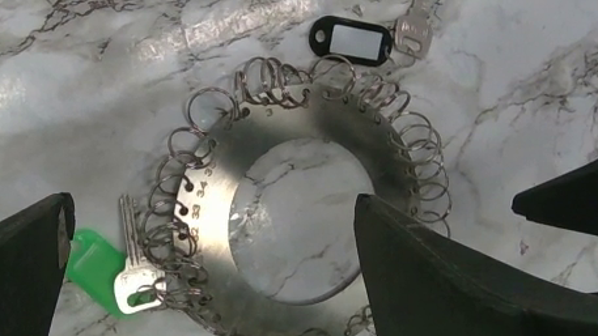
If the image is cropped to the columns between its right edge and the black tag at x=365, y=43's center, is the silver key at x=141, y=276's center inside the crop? no
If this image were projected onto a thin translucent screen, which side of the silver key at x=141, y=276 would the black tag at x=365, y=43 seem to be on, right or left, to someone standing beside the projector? right
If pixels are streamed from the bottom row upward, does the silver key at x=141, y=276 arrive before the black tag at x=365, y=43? yes
